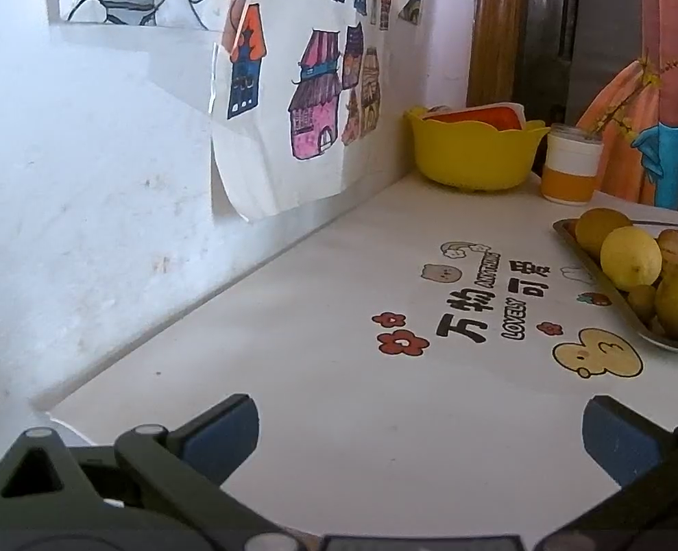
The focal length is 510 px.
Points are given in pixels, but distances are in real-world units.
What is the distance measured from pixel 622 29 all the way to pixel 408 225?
760 mm

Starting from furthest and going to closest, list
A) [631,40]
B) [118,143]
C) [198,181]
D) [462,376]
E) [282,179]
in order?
1. [631,40]
2. [282,179]
3. [198,181]
4. [462,376]
5. [118,143]

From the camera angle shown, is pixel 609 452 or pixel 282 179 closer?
pixel 609 452

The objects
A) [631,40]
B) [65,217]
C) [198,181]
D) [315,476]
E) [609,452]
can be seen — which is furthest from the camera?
[631,40]

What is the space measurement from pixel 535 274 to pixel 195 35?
0.330 metres

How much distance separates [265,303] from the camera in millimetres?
343

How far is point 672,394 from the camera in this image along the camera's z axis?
24.5cm

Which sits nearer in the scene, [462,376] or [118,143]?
[118,143]

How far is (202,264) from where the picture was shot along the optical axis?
13.32 inches

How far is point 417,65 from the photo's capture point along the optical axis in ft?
2.440

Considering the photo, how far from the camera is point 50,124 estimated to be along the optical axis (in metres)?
0.199

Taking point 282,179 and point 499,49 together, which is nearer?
point 282,179

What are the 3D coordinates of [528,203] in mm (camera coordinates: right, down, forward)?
(254, -99, 649)

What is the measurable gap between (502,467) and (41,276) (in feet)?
0.749

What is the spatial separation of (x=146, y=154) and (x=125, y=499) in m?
0.222

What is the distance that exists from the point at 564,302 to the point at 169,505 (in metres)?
0.354

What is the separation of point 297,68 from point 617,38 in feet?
2.751

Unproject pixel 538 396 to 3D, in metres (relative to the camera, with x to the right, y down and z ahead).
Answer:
(0.105, 0.065, 0.251)

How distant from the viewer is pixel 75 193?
225 mm

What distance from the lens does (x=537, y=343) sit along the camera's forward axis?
0.305 m

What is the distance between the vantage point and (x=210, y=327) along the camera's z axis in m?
0.306

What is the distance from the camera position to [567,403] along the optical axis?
0.801 ft

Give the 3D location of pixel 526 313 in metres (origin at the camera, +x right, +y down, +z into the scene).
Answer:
(0.132, 0.027, 0.344)
